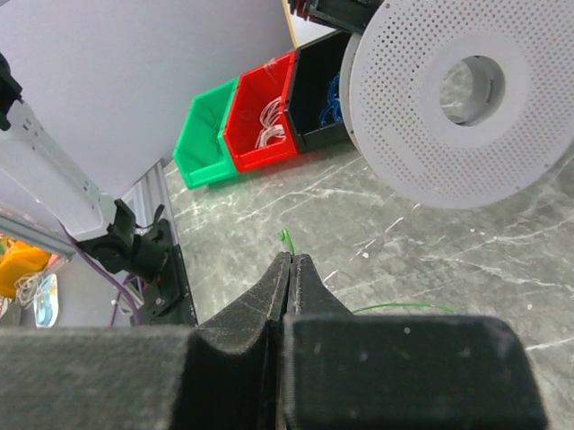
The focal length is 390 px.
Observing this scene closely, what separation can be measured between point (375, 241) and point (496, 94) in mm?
210

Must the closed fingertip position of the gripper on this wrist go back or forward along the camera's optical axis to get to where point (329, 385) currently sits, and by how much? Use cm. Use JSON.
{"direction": "back", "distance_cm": 11.9}

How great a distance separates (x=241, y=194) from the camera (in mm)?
656

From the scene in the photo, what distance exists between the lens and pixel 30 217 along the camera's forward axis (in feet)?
2.86

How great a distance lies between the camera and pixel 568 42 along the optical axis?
0.28 metres

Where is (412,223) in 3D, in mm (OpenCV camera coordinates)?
(144, 10, 440)

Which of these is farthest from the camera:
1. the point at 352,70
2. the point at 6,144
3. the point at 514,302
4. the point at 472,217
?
the point at 6,144

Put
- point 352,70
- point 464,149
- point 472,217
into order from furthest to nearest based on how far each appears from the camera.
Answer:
point 472,217
point 464,149
point 352,70

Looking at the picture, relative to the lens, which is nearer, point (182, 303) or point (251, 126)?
point (182, 303)

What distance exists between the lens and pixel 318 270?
0.49 metres

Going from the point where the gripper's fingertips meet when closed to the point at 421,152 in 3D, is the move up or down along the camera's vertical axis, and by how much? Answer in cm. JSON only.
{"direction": "up", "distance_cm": 7.0}

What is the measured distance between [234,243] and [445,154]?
0.37m

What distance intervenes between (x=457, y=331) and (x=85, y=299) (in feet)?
2.86

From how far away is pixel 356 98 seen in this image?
0.30 m

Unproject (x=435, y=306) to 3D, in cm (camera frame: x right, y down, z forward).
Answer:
(14.8, 9.2, 37.9)

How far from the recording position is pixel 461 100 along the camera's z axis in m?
0.48

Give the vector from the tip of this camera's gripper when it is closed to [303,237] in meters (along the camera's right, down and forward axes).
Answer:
(0.020, 0.013, 0.379)

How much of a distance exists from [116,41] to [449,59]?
0.64 meters

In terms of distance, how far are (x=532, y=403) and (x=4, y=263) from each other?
1136mm

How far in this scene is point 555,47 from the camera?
0.28 metres

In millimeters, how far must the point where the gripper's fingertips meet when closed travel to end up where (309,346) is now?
117

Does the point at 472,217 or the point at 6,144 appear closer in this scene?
the point at 472,217

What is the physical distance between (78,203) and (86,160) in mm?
364

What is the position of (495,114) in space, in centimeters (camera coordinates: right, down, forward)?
(17.1, -8.3, 30.7)

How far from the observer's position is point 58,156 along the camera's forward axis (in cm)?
49.4

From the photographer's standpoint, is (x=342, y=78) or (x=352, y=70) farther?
(x=342, y=78)

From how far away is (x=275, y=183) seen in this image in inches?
24.35
